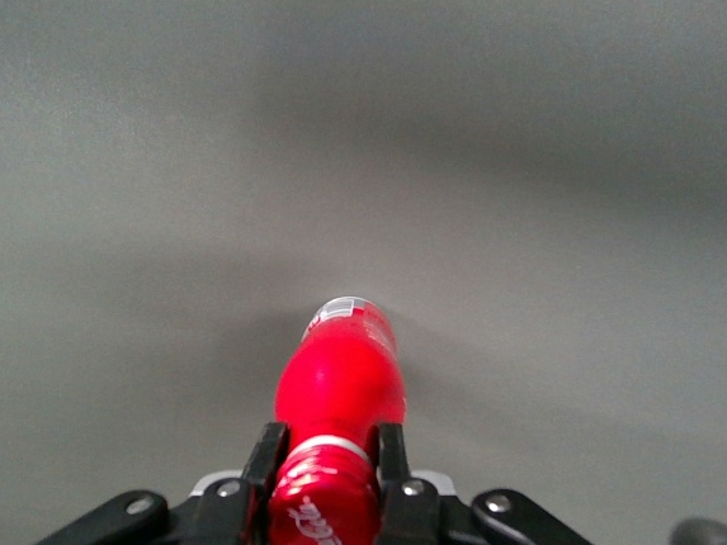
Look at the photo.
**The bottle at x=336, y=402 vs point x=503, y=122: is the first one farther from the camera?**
no

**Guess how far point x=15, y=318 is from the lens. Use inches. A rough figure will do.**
11 in

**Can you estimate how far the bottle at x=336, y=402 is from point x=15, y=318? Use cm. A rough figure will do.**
24 cm

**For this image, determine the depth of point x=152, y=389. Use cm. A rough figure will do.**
29 cm

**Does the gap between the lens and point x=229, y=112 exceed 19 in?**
no

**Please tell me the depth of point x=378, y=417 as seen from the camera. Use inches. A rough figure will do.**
6 in

